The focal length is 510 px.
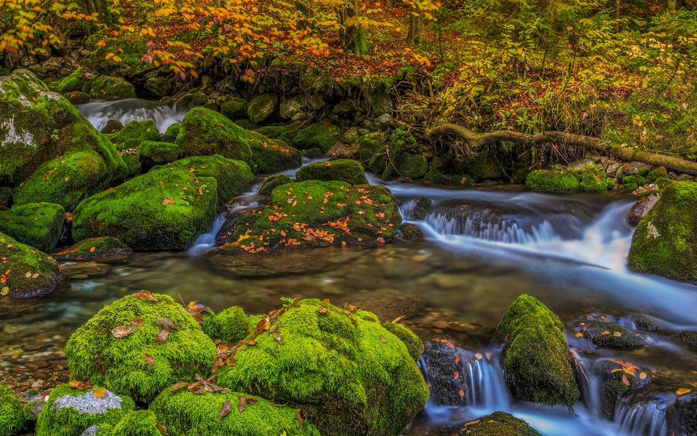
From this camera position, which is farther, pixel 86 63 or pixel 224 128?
pixel 86 63

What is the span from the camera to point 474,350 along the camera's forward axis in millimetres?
5746

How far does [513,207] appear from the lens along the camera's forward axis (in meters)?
10.5

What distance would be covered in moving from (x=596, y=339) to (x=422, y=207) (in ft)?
18.4

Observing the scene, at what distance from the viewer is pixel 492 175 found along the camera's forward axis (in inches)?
514

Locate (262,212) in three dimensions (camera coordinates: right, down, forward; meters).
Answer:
(-1.69, -0.11, 10.01)

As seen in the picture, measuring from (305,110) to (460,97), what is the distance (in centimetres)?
546

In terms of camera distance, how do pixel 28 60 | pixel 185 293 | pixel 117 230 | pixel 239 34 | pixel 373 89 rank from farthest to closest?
pixel 28 60 > pixel 373 89 > pixel 239 34 > pixel 117 230 > pixel 185 293

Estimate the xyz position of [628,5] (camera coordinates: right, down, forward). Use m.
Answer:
(10.20, -7.75, 18.89)

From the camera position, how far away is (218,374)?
3.43 metres

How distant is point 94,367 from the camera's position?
348 centimetres

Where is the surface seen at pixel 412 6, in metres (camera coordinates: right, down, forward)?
(1.69, -5.62, 13.77)

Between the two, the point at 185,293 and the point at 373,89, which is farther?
the point at 373,89

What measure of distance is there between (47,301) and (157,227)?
8.42 ft

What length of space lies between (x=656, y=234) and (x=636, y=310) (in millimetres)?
1868

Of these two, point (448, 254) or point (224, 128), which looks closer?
point (448, 254)

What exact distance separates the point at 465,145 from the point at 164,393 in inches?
427

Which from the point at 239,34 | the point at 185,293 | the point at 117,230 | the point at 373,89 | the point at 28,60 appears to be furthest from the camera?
the point at 28,60

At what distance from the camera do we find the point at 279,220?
9.84 meters

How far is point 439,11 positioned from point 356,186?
23.4ft

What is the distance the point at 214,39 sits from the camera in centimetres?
1553

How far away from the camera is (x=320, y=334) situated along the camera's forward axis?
3.66 m

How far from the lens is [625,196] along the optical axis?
11.2 metres
